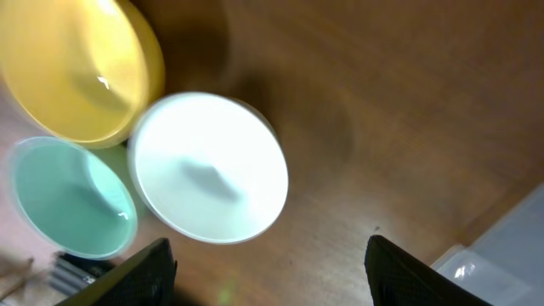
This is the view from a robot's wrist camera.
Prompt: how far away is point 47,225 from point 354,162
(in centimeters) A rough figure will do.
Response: 31 centimeters.

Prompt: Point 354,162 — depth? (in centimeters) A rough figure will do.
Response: 23 centimeters.

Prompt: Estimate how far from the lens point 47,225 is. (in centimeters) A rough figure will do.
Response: 28 centimeters.

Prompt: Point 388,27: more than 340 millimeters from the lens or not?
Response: Nope.

